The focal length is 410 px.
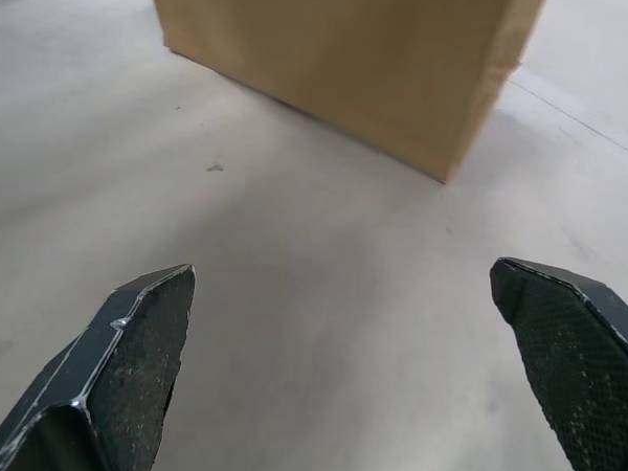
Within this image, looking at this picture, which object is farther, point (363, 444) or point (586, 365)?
point (363, 444)

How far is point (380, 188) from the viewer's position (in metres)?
0.203

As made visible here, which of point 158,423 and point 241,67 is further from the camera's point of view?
point 241,67

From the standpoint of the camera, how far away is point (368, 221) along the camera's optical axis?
0.625ft

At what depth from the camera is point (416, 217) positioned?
0.634ft

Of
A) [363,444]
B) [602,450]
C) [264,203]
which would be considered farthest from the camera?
[264,203]

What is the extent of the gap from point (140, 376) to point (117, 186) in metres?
0.147

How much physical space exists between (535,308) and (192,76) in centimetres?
22.9

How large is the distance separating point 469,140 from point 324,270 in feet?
0.308

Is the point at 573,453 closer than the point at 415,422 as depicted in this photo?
Yes

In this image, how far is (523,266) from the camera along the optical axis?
3.56 inches

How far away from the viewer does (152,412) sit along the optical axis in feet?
0.243

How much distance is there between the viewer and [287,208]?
19.3cm

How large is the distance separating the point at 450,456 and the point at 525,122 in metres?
0.191

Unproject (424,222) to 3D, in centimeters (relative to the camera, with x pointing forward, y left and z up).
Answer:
(19.1, -5.1, 0.6)

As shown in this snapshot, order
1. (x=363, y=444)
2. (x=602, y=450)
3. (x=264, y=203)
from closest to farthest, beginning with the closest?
(x=602, y=450) → (x=363, y=444) → (x=264, y=203)

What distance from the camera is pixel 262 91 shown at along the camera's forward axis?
240 millimetres

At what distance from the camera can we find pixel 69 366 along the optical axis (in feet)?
0.197

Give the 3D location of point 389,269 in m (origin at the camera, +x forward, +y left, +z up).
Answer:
(0.173, -0.031, -0.014)

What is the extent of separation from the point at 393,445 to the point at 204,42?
0.224 m

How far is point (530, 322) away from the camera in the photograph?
0.289 ft

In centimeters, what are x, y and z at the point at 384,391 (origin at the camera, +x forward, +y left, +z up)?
(13.9, -2.4, -5.2)

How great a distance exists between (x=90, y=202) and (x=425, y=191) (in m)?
0.159
